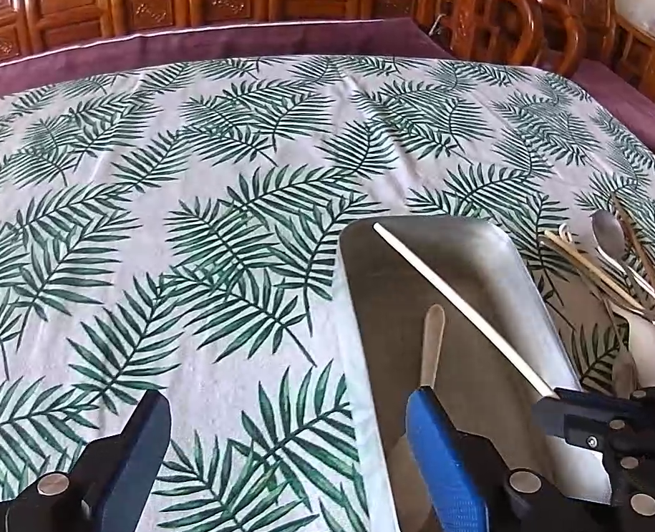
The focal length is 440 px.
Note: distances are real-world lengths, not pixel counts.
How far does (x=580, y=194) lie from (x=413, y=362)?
0.322 m

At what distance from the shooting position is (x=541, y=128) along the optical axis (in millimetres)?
540

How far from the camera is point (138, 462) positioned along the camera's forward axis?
0.297 ft

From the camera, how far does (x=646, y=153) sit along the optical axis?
1.856ft

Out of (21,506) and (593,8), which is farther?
(593,8)

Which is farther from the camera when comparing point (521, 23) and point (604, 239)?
point (521, 23)

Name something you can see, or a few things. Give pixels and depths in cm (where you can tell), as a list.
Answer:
- spoon handle (432,340): 27.8 cm
- chopstick (455,298)
- tray (470,255): 31.2 cm

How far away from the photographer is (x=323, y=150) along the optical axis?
1.416ft

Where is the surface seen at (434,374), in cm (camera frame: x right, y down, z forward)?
(6.6, 6.6, 26.0)

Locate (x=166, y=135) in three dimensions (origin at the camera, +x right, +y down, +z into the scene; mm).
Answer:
(-170, -141, 435)

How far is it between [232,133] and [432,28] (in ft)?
3.012

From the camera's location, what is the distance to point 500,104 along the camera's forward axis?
57.3 centimetres

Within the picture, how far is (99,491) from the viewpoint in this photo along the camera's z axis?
7.3 centimetres

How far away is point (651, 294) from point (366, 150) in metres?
0.319

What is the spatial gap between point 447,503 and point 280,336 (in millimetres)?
198

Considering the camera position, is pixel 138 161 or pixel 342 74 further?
pixel 342 74

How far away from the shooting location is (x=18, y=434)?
207mm

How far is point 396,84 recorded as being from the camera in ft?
1.871
